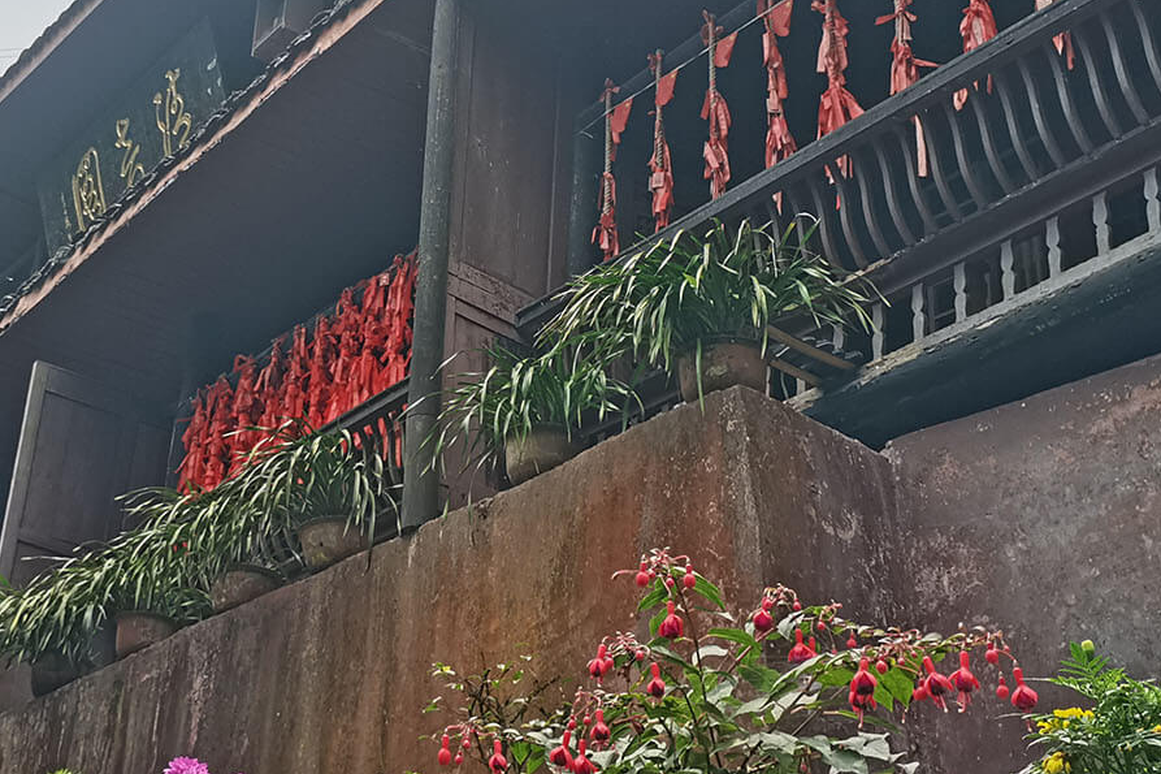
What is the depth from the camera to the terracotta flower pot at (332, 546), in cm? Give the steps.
Edge pixels: (301, 556), (365, 529)
True span across the line of sight ≈ 28.0 cm
Apparent span = √((365 - 301)² + (556 - 529)²) = 69 px
Focal length ≈ 1590 px
Distance = focal length × true span / apparent span = 1590 × 28.0 / 69 = 645.2 cm
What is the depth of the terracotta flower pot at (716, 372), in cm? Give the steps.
Edge pixels: (676, 378), (766, 362)
True span across the line of sight ≈ 27.8 cm
Apparent span = √((766 - 676)² + (378 - 362)²) = 91 px
Distance = focal length × true span / apparent span = 1590 × 27.8 / 91 = 485.7 cm
